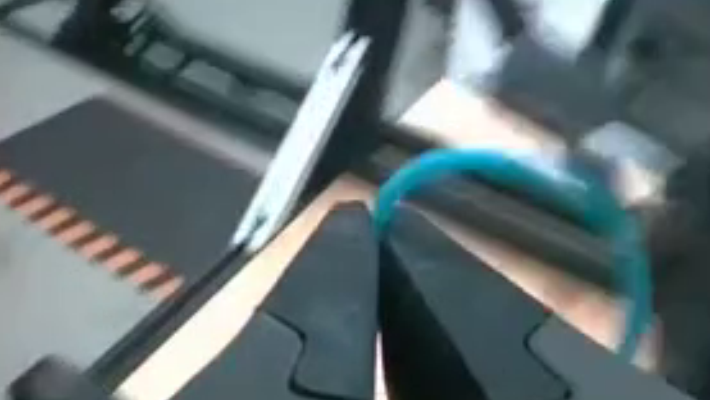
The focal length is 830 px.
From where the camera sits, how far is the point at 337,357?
6.9 centimetres

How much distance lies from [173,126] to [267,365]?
2.092 metres

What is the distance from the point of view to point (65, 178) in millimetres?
1859

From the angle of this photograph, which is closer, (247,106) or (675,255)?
(675,255)

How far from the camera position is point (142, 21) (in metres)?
0.670

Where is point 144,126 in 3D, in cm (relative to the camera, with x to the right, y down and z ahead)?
(-53.6, -18.7, 207.6)

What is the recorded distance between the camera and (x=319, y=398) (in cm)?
6.3

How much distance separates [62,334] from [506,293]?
5.074ft

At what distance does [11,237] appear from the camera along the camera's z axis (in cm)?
168.0

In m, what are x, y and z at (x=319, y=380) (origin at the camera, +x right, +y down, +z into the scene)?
(-0.003, 0.013, 0.065)

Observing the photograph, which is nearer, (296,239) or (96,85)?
(296,239)

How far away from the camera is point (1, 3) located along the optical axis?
2470 millimetres

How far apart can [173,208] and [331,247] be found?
1800 mm

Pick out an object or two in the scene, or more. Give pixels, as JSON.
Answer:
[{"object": "teal band", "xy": [567, 214]}]

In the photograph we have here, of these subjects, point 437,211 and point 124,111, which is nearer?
point 437,211

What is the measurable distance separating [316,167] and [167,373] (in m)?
0.194

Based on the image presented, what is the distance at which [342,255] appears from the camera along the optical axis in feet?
0.299

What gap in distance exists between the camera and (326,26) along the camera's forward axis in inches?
105.28
